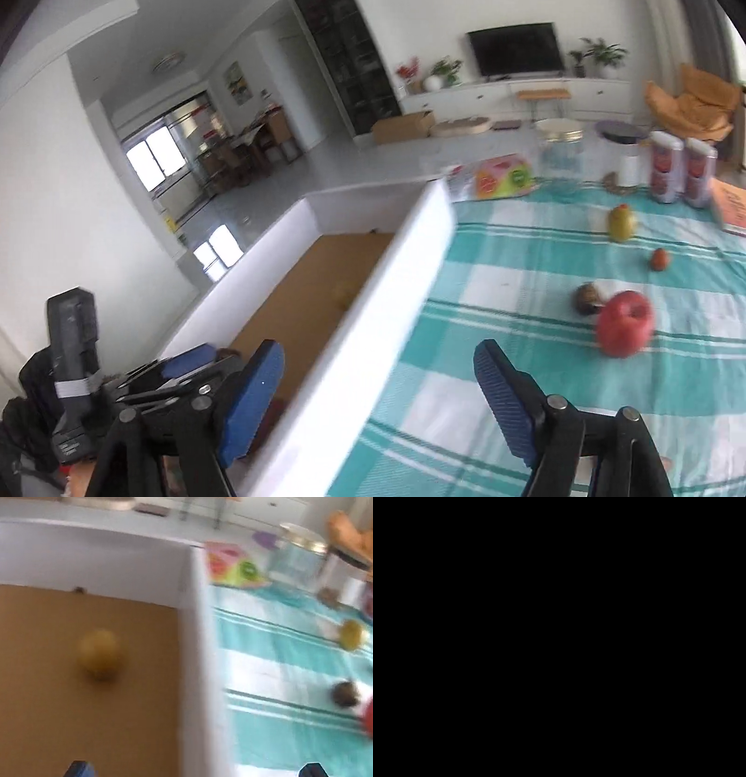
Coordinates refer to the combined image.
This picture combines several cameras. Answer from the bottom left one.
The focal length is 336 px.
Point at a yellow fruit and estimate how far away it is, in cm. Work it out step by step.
Position in the image: (100, 654)
Endpoints: (101, 629), (101, 682)
Size in the image = 682 - 629 = 53 px
Physical size: about 5.3 cm
Depth = focal length * physical size / size in the image = 336 * 5.3 / 53 = 33.6 cm
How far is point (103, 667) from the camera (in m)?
0.32
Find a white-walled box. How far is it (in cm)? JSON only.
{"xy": [199, 656], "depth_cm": 26.7}
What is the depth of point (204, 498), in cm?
249.8
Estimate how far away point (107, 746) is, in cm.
27.8
